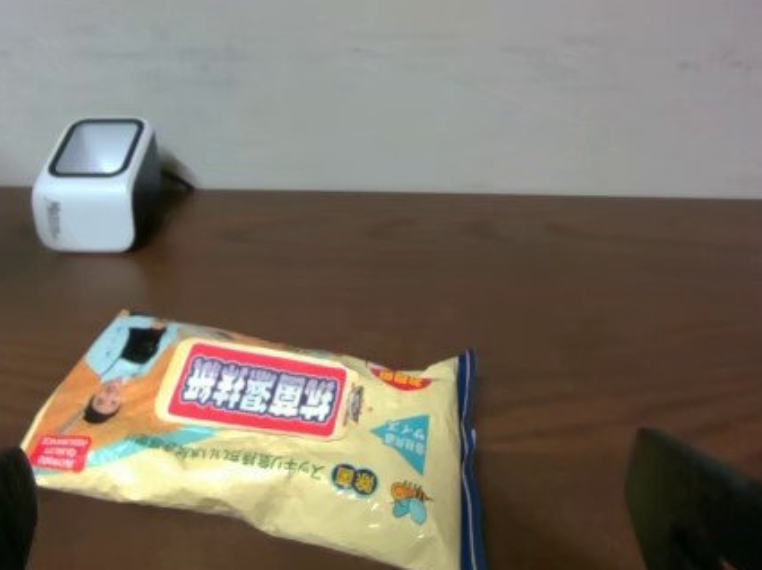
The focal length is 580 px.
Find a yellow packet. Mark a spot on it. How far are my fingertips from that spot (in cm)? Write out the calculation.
Where the fingertips would meet: at (314, 492), depth: about 9.5 cm
Yellow packet: at (203, 418), depth: about 27.2 cm
Ahead = object depth - fingertip depth = 27.2 - 9.5 = 17.7 cm
Right of the fingertips: about -5.2 cm
Down from the fingertips: about 3.0 cm
Straight-line distance = sqrt(ahead^2 + right^2 + down^2) = sqrt(17.7^2 + (-5.2)^2 + 3.0^2) = 18.7 cm
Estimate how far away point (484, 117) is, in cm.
54.8
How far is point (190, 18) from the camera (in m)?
0.526
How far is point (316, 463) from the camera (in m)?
0.247
